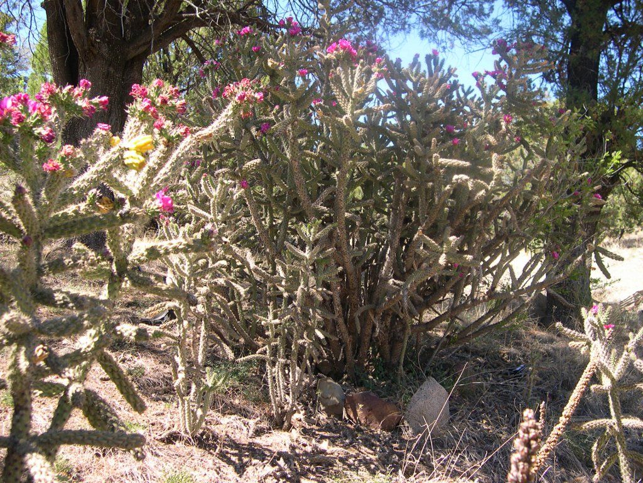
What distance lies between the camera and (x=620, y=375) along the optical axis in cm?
290

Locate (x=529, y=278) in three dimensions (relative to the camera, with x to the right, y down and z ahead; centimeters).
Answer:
(166, 29, 398)

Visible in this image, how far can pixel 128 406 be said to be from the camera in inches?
129

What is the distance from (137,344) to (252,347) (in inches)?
42.2

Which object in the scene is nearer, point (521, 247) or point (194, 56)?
point (521, 247)

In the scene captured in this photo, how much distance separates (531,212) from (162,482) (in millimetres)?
2921

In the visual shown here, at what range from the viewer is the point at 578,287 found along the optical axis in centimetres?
523

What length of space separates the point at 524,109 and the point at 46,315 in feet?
13.2

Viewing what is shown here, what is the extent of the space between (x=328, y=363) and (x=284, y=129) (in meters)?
1.83

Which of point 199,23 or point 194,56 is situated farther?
point 194,56

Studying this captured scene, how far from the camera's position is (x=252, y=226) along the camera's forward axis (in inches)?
156

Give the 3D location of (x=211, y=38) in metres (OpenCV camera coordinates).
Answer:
(-1.37, -2.55, 6.28)

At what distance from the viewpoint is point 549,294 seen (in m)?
5.56

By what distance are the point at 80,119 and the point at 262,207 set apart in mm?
3095

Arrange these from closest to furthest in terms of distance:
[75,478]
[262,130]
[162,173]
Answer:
[162,173]
[75,478]
[262,130]

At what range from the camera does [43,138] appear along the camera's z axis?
5.75ft

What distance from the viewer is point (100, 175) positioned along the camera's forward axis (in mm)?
1927

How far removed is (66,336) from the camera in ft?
5.23

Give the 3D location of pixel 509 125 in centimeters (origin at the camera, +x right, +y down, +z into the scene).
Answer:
(132, -82, 352)

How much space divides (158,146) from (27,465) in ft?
4.21

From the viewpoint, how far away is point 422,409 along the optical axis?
3.43m

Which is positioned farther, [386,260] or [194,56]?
[194,56]

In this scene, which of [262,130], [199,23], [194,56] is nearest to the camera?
[262,130]
